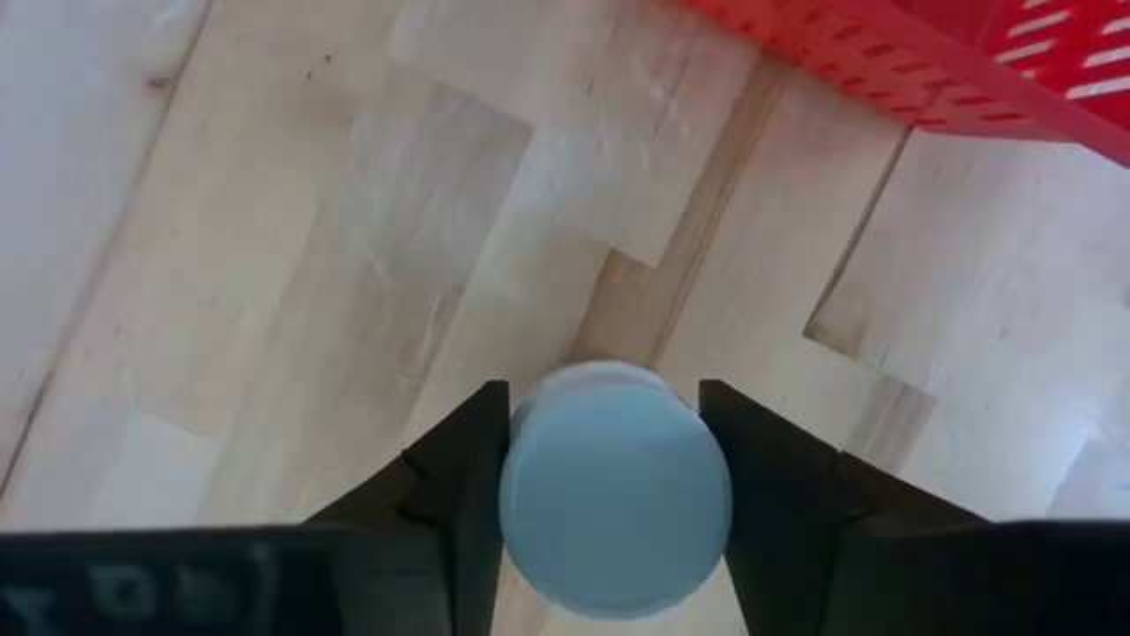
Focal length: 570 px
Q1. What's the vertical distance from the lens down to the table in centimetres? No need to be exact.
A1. The camera is at 15 centimetres.

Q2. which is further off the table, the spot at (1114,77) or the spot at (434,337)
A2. It's the spot at (1114,77).

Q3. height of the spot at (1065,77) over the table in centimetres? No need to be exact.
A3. It's 3 centimetres up.

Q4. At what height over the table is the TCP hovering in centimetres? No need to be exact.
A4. I'd estimate 5 centimetres.

